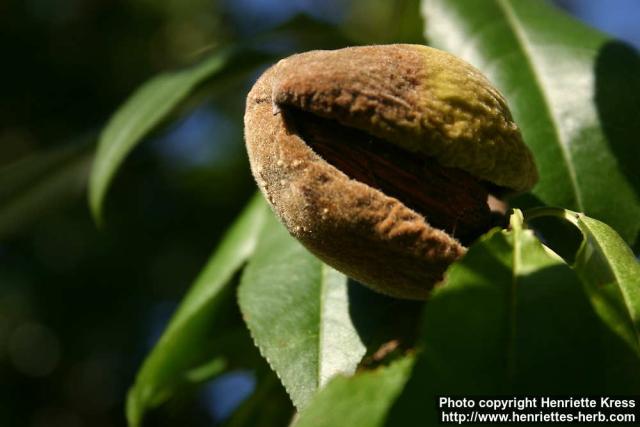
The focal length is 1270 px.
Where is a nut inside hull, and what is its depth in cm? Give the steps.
Position in the image: (400, 174)
Opposite edges: (282, 112), (492, 222)
Size in the image = √((492 - 282)² + (222 - 112)²) = 237 px
Real size ≈ 2.9 cm
Depth = focal length × real size / size in the image = 1270 × 2.9 / 237 = 15.5 cm
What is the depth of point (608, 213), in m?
0.176
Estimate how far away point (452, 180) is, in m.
0.158
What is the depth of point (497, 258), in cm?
14.3
